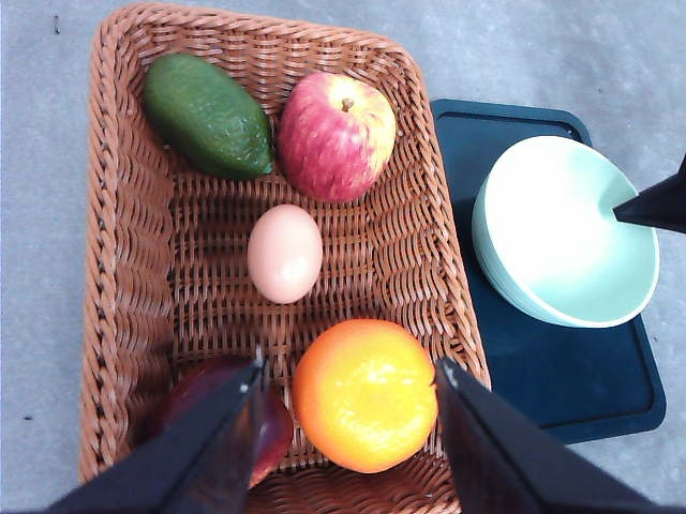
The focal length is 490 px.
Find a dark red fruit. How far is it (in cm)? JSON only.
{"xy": [277, 431], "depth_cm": 22.6}
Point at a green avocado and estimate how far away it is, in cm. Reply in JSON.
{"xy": [208, 116], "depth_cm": 27.0}
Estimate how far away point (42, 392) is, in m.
0.258
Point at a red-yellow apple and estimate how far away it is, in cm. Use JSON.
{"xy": [336, 135], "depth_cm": 27.0}
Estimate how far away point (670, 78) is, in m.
0.523
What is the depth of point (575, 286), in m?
0.369
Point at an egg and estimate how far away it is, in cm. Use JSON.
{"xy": [285, 252], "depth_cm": 27.0}
